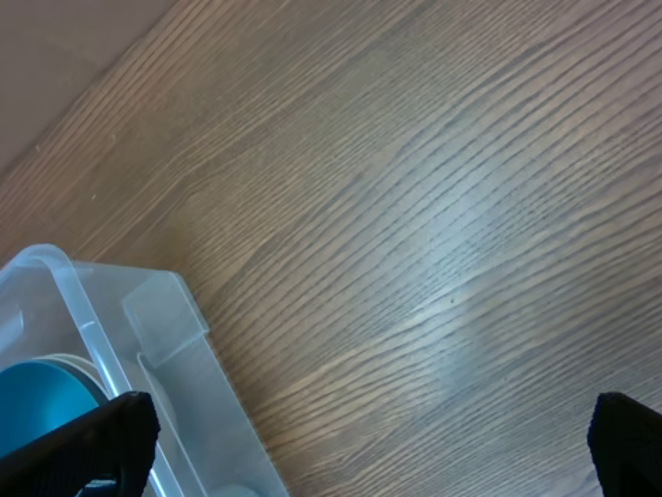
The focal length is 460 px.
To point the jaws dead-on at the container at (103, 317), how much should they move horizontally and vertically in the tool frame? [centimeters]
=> left 18.3 cm, down 10.1 cm
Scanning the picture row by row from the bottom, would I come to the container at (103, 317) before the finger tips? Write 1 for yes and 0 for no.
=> 0
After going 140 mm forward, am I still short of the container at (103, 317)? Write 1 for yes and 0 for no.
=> 1
